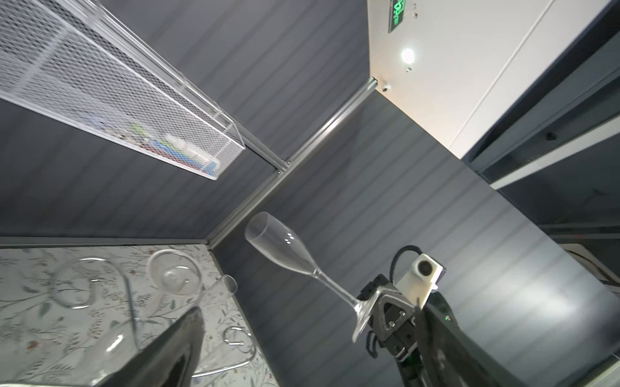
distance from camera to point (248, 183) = 34.2 inches.
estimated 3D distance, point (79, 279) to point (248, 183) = 20.3 inches.
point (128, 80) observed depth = 11.6 inches.
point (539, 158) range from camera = 75.4 inches.
